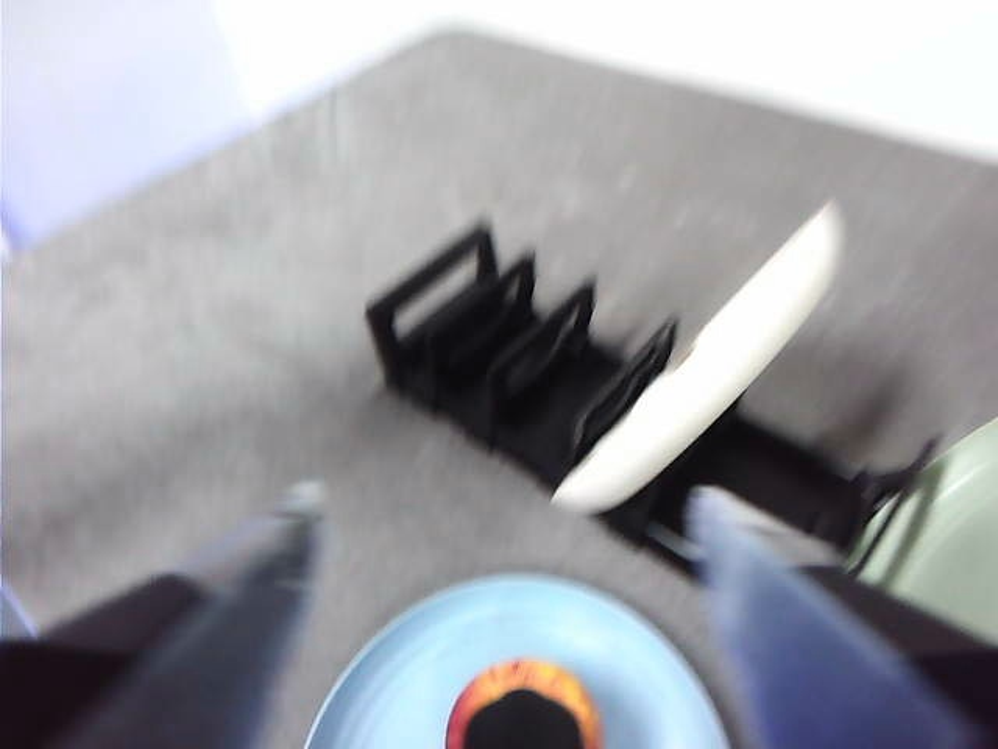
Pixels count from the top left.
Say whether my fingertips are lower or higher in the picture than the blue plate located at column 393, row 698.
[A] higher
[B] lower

A

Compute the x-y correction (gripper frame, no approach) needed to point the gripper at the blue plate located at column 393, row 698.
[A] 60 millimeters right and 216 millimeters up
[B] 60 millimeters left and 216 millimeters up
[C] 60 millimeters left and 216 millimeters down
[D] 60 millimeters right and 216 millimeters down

C

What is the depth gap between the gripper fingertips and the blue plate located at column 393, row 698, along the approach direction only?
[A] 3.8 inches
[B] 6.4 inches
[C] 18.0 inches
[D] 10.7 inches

B

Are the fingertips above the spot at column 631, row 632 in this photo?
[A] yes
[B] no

A

